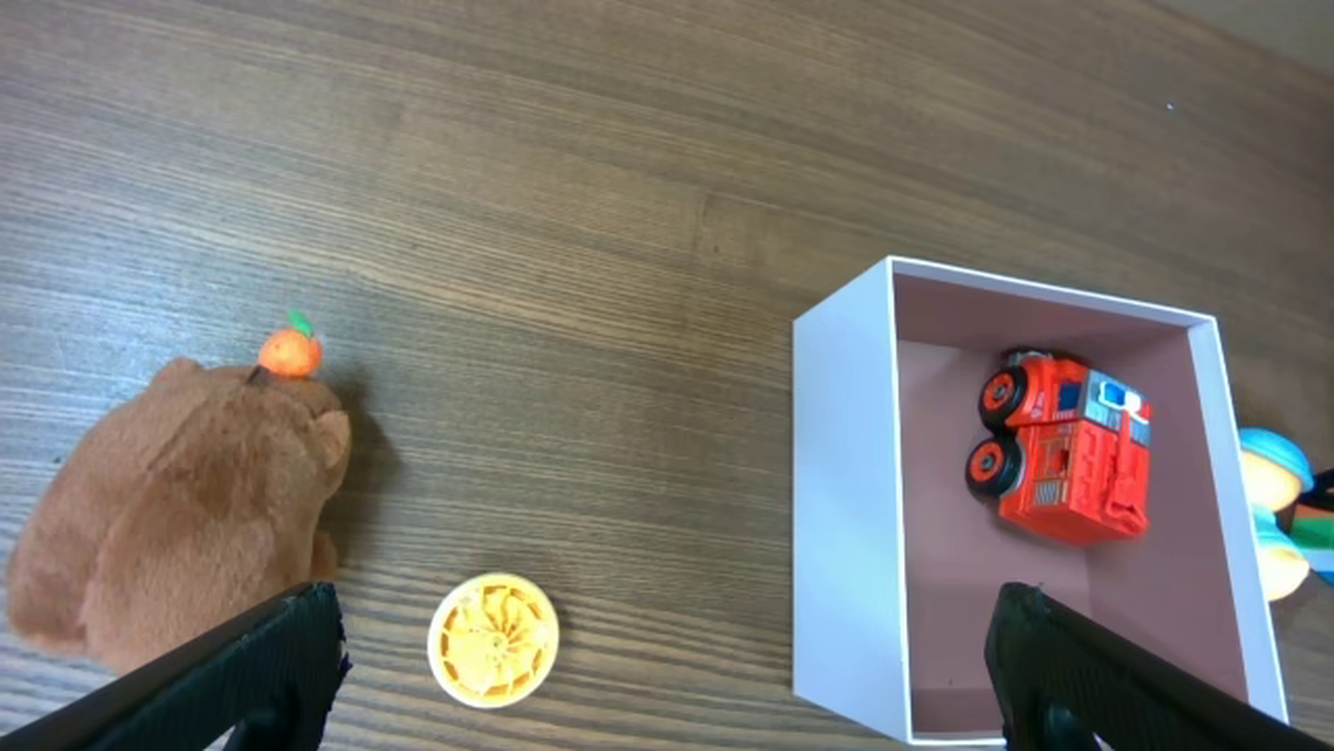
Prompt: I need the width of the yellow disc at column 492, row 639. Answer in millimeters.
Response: 51mm

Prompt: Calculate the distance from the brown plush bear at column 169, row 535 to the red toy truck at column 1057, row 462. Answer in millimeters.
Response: 373mm

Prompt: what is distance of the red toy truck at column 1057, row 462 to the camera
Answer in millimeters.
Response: 341mm

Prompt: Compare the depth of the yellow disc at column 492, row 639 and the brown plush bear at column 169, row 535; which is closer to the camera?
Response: the brown plush bear

